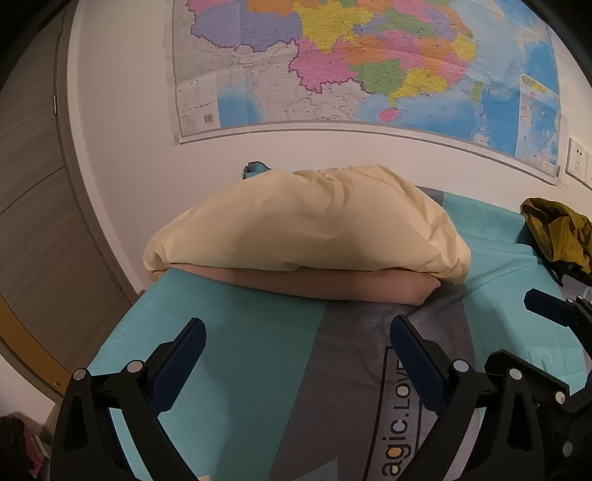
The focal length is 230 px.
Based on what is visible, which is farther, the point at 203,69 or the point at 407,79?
the point at 203,69

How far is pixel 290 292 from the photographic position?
0.22 meters

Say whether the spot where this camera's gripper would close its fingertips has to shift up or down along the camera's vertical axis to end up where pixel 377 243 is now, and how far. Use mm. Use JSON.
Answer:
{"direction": "up", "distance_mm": 41}

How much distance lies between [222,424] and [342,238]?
0.18 meters

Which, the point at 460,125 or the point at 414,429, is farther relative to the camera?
the point at 460,125

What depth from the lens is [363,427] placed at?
0.12 meters

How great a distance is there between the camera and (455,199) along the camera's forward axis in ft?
1.10

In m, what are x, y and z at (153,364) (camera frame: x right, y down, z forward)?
(-0.053, 0.042, 0.064)

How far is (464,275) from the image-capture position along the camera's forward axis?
0.19 metres

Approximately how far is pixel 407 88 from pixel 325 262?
0.33 metres

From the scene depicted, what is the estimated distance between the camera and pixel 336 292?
0.695ft

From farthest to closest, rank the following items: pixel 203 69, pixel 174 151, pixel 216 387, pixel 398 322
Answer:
pixel 174 151, pixel 203 69, pixel 216 387, pixel 398 322

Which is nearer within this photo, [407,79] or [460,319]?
[460,319]

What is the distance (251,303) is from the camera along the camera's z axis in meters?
0.23

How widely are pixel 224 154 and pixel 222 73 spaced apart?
0.618 ft

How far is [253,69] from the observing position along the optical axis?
0.32 meters

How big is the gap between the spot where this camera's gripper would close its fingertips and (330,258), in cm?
7.7

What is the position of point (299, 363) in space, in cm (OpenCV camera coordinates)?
(0.2, 9.5, 17.5)

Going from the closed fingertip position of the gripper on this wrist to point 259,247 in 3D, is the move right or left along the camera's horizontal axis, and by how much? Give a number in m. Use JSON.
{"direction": "left", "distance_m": 0.035}

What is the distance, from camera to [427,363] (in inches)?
2.54

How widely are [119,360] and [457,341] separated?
0.34 meters

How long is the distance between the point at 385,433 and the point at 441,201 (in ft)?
1.23

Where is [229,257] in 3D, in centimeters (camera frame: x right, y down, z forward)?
(-6.8, 0.6, 22.3)

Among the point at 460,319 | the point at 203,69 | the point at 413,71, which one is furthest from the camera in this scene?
the point at 203,69

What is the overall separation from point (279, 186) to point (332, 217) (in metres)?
0.10

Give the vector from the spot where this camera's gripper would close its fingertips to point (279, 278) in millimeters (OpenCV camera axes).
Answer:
(-17, -8, 91)

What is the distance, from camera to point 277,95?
34.6 centimetres
